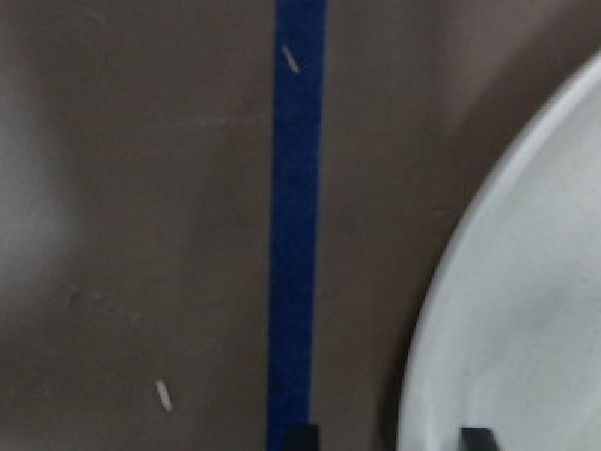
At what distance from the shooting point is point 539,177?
15.7 cm

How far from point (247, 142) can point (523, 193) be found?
6.4cm

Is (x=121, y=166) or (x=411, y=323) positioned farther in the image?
(x=411, y=323)

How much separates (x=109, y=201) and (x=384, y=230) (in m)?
0.059

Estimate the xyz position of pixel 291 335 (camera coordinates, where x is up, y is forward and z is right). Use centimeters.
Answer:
(-2.5, 15.9, -0.2)

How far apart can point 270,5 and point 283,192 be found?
37 mm

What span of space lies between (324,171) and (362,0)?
35mm

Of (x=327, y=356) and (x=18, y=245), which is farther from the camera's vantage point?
(x=327, y=356)

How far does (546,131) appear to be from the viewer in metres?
0.152

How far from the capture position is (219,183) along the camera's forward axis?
0.144 metres

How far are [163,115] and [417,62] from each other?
5.3 centimetres

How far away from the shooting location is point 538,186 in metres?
0.158

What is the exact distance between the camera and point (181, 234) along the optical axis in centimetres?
14.5

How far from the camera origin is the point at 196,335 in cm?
15.3

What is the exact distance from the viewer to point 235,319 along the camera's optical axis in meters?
0.154

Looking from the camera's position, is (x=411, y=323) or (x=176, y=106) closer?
(x=176, y=106)

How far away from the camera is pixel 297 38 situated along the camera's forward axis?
0.457ft

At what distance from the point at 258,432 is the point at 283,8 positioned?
94 mm

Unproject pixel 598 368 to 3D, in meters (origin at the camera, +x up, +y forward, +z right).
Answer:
(-0.037, 0.177, 0.077)

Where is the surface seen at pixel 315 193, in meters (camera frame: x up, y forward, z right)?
(0.007, 0.150, 0.003)

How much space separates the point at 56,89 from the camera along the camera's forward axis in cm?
13.1
